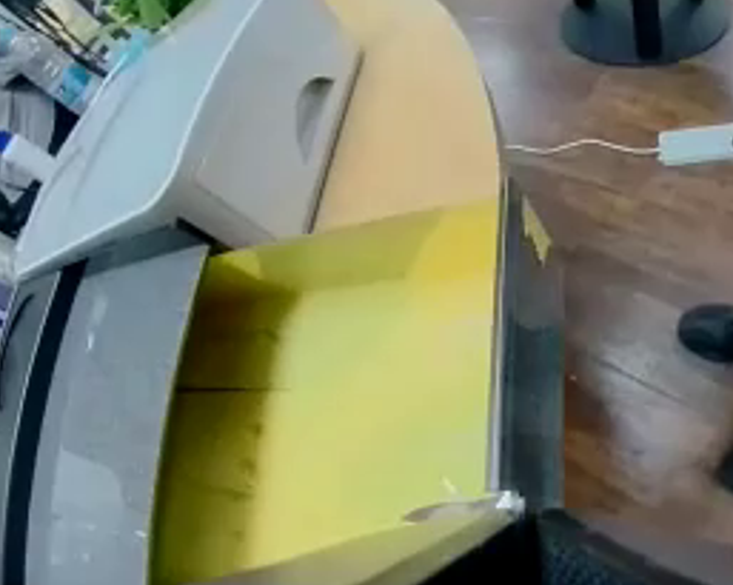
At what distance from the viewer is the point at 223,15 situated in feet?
0.851

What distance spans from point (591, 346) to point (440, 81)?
776mm

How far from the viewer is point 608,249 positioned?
87.8 cm

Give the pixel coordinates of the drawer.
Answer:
(329, 378)

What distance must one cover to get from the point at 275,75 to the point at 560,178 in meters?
0.976

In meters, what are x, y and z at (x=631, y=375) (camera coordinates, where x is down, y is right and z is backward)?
(0.179, 0.536, -0.761)

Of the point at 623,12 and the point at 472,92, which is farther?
the point at 623,12

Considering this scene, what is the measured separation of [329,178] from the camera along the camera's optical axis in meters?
0.262

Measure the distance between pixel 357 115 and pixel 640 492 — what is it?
836 millimetres

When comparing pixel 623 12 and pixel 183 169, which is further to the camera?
pixel 623 12

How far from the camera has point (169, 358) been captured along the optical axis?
0.552 ft

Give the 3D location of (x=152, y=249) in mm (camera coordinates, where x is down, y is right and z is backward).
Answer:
(-19, -100, -203)

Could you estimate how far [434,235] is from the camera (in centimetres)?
15.2

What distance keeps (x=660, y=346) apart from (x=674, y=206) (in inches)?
13.68

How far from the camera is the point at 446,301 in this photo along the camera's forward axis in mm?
156

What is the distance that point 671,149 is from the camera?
84.2 centimetres

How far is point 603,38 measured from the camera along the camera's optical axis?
1.079m

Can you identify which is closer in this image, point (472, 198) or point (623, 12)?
point (472, 198)
